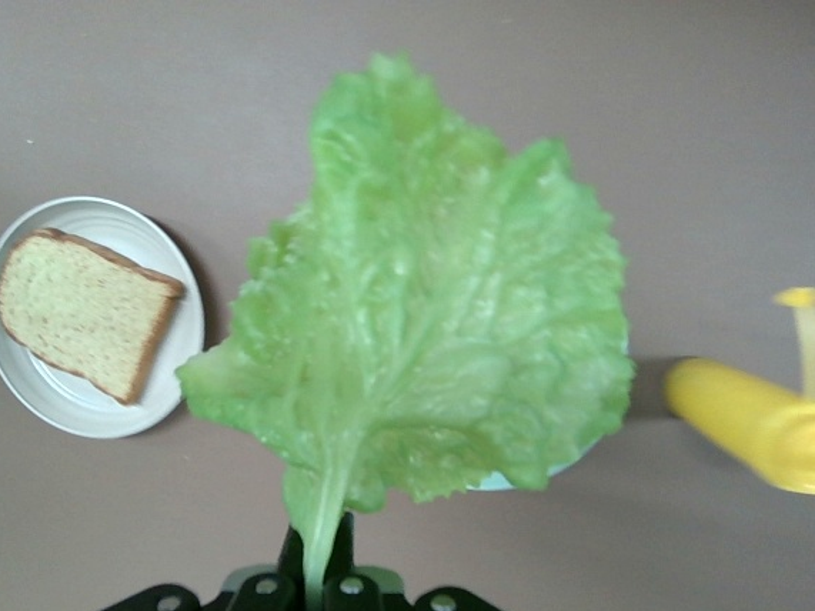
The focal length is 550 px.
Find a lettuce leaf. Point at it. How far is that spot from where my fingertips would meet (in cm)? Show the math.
Where the fingertips would meet: pixel (325, 546), depth ≈ 16.4 cm
Lettuce leaf: pixel (426, 341), depth ≈ 13.6 cm
Forward = object depth - fingertip depth = 13.6 - 16.4 = -2.8 cm
Right of the fingertips ≈ 2.7 cm
Down from the fingertips ≈ -6.1 cm
Total distance = √(forward² + right² + down²) = √((-2.8)² + 2.7² + (-6.1)²) = 7.2 cm
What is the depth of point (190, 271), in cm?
43.5
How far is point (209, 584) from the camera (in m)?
0.498
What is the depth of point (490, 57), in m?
0.398
